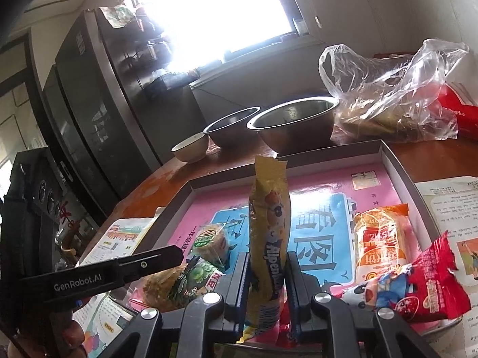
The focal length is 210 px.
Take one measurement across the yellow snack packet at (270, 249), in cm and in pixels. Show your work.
Real size ~ 1.8 cm
Edges: (249, 248), (286, 250)
Size in pixels = sqrt((286 - 249)**2 + (250 - 248)**2) = 37 px
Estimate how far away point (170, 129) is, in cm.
101.2
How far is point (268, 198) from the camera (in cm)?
9.1
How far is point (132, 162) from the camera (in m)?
0.879
